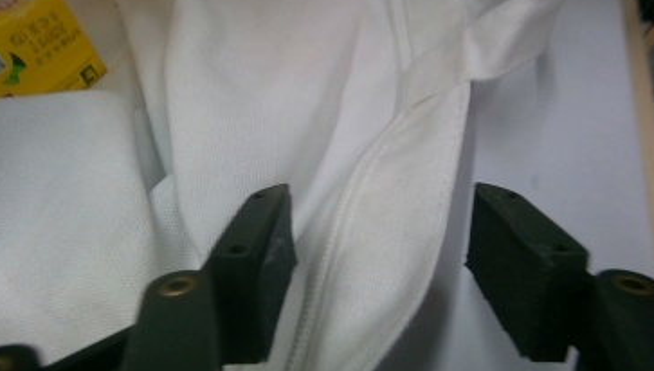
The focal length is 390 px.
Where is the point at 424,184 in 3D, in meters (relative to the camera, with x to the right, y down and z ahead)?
(0.028, 0.000, 0.111)

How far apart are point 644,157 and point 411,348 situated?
0.119 m

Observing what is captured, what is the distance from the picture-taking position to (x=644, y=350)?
4.9 cm

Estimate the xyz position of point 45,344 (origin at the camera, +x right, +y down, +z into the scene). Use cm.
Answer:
(-6.2, 3.5, 8.8)

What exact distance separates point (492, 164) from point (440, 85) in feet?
0.123

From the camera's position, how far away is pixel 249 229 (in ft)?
0.262

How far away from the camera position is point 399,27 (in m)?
0.179

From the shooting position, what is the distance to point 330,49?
0.178 metres

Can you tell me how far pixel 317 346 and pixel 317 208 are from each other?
0.050m

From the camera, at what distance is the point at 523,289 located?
71mm

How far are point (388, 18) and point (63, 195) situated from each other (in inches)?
5.88

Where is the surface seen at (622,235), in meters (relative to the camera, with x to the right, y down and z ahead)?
(0.098, 0.017, 0.125)

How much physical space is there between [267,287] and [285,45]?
0.432 feet

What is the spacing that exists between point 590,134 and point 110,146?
17.2 cm

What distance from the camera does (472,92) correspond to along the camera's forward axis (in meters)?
0.167

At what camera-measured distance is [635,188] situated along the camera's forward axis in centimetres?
13.4

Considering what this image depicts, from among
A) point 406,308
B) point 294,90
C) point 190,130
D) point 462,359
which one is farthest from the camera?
point 294,90

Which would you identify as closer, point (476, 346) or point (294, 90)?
point (476, 346)

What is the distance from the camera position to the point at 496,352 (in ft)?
0.358

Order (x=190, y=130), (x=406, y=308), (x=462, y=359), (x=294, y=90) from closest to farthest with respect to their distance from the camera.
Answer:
(x=406, y=308)
(x=462, y=359)
(x=190, y=130)
(x=294, y=90)

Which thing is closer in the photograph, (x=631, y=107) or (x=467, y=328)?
(x=467, y=328)

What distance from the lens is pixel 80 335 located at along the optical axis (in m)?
0.091
